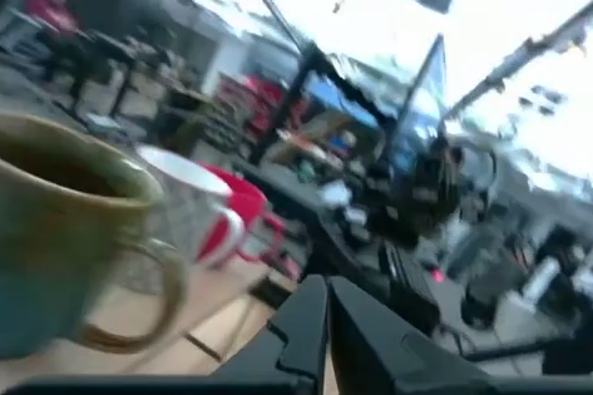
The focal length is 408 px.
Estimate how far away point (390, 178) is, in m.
0.598
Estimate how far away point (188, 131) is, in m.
2.838
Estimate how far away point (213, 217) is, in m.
0.349
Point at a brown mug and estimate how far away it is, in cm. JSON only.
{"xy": [35, 231], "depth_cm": 17.5}
